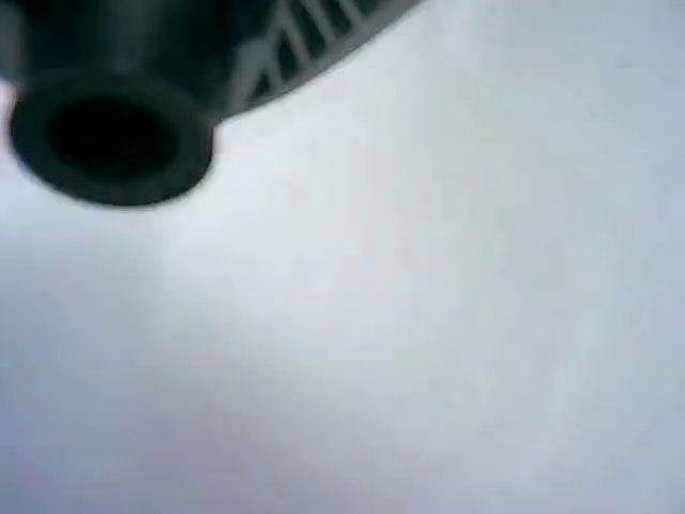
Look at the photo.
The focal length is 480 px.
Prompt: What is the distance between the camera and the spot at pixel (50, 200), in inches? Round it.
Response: I'd estimate 6 in.

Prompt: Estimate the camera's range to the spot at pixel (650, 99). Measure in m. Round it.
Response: Looks like 0.12 m.

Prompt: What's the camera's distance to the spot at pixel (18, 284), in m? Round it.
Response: It's 0.17 m away.

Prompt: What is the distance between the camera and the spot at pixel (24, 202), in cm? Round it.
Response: 15 cm.

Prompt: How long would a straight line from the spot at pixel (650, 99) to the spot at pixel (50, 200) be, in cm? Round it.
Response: They're about 17 cm apart.

